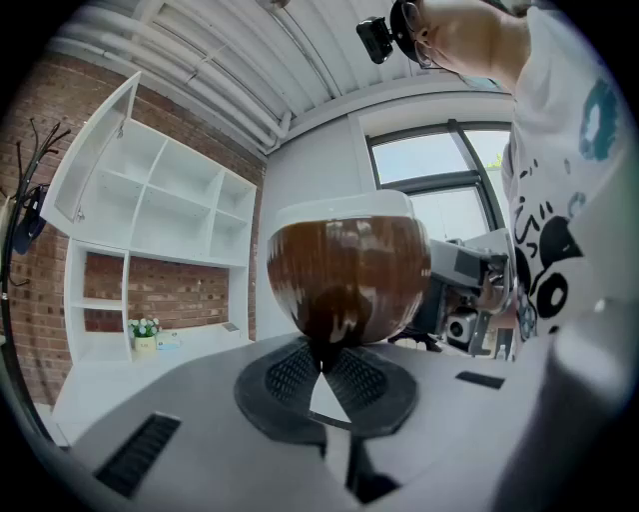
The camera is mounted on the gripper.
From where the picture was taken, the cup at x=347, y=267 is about 69 mm away.
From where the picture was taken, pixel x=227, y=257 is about 1083 mm away.
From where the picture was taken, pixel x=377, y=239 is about 69 mm away.
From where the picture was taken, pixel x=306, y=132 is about 1456 mm away.
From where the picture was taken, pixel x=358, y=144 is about 1091 mm away.
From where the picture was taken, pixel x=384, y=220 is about 70 mm away.
